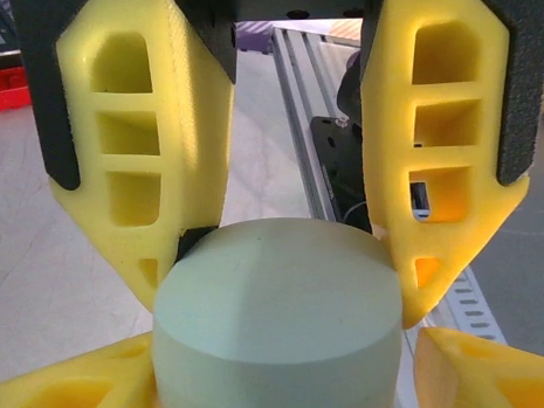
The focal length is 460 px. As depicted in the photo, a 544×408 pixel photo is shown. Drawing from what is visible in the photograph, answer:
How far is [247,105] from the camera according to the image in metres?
0.512

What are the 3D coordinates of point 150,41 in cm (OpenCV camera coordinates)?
(-2.0, -2.6, 7.4)

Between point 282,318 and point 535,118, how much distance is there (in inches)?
2.01

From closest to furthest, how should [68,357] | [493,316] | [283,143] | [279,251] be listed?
[279,251]
[68,357]
[493,316]
[283,143]

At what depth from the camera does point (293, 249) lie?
84 mm

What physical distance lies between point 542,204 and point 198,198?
1.740 feet

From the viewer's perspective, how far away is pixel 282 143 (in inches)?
18.91

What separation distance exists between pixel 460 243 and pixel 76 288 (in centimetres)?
30.2

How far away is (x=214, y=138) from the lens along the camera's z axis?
0.101 m

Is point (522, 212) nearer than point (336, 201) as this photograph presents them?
No

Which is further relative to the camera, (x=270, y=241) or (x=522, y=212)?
(x=522, y=212)

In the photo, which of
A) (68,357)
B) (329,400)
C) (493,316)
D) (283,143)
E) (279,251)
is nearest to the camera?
(329,400)

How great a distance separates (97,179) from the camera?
82 millimetres

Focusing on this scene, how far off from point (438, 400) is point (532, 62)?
0.193ft

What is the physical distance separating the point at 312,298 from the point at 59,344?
0.906ft

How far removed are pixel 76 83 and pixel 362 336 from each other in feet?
0.198

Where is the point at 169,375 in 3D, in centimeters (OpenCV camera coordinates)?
(-1.4, 2.4, 6.6)

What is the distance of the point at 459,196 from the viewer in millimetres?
80

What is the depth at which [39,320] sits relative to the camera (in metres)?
0.305

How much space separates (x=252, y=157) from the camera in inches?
17.92

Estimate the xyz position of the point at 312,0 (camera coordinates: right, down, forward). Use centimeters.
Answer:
(1.0, -5.2, 11.4)

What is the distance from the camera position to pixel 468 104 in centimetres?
7.3
